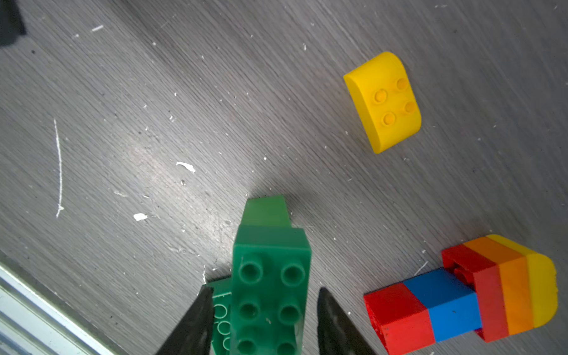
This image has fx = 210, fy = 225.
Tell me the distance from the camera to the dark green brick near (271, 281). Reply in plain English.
In camera coordinates, the dark green brick near (271, 281) has a depth of 0.080 m.
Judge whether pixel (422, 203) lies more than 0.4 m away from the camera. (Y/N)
N.
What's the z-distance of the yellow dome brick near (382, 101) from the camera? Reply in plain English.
From where the picture was taken, the yellow dome brick near (382, 101) is about 0.148 m away.
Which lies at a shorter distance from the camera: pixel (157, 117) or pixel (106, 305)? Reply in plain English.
In the depth comparison of pixel (157, 117) and pixel (106, 305), the closer one is pixel (157, 117).
